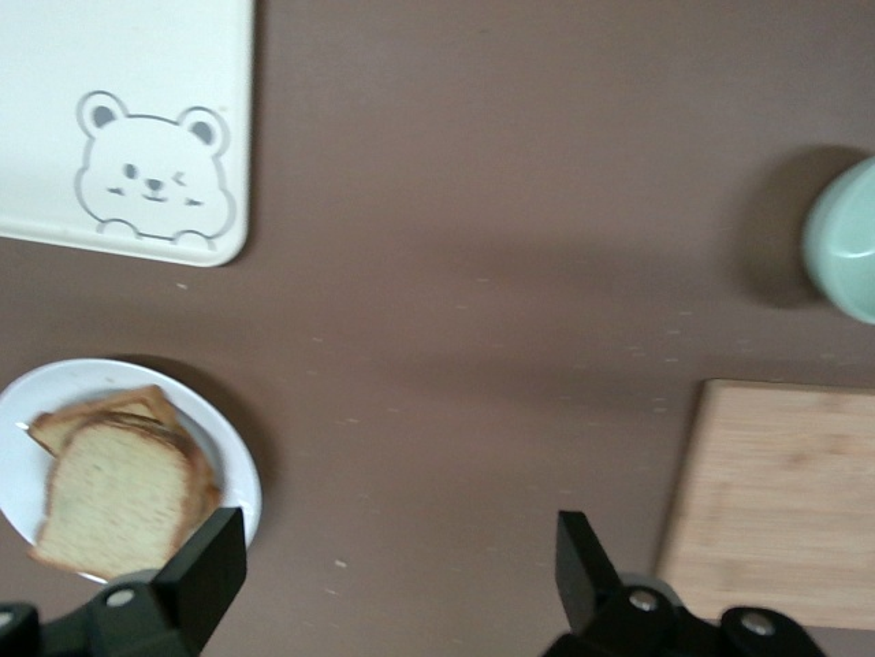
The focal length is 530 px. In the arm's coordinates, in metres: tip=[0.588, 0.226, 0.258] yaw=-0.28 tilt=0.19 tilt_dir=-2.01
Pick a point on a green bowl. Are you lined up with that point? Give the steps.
Green bowl: pixel (840, 229)
Going straight down, the gripper lands at: (433, 305)
Gap right in the picture ~ 0.289 m
Gap up in the picture ~ 0.060 m
Picture right, in the arm's axes = (cos(yaw), sin(yaw)) = (cos(-0.28), sin(-0.28)) = (0.961, -0.276)
Picture up, in the arm's axes = (-sin(yaw), cos(yaw)) = (0.276, 0.961)
Move = gap right * picture right + gap up * picture up = 0.289 * (0.961, -0.276) + 0.060 * (0.276, 0.961) = (0.294, -0.022) m
Goal = tip + move = (0.588, 0.226) + (0.294, -0.022) = (0.882, 0.204) m
Length of the move = sqrt(0.294**2 + (-0.022)**2) = 0.295 m
Lined up (within 0.02 m)? 0.295 >= 0.02, so no
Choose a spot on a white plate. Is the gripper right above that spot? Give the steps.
White plate: pixel (52, 386)
Going straight down, the gripper lands at: (433, 305)
Gap right in the picture ~ -0.303 m
Gap up in the picture ~ -0.059 m
Picture right, in the arm's axes = (cos(yaw), sin(yaw)) = (cos(-0.28), sin(-0.28)) = (0.961, -0.276)
Picture up, in the arm's axes = (-sin(yaw), cos(yaw)) = (0.276, 0.961)
Move = gap right * picture right + gap up * picture up = -0.303 * (0.961, -0.276) + (-0.059) * (0.276, 0.961) = (-0.307, 0.027) m
Goal = tip + move = (0.588, 0.226) + (-0.307, 0.027) = (0.281, 0.253) m
Length of the move = sqrt((-0.307)**2 + 0.027**2) = 0.308 m
Lined up (within 0.02 m)? 0.308 >= 0.02, so no
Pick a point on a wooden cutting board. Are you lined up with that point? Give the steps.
Wooden cutting board: pixel (773, 516)
Going straight down, the gripper lands at: (433, 305)
Gap right in the picture ~ 0.292 m
Gap up in the picture ~ -0.188 m
Picture right, in the arm's axes = (cos(yaw), sin(yaw)) = (cos(-0.28), sin(-0.28)) = (0.961, -0.276)
Picture up, in the arm's axes = (-sin(yaw), cos(yaw)) = (0.276, 0.961)
Move = gap right * picture right + gap up * picture up = 0.292 * (0.961, -0.276) + (-0.188) * (0.276, 0.961) = (0.229, -0.261) m
Goal = tip + move = (0.588, 0.226) + (0.229, -0.261) = (0.817, -0.035) m
Length of the move = sqrt(0.229**2 + (-0.261)**2) = 0.347 m
Lined up (within 0.02 m)? 0.347 >= 0.02, so no
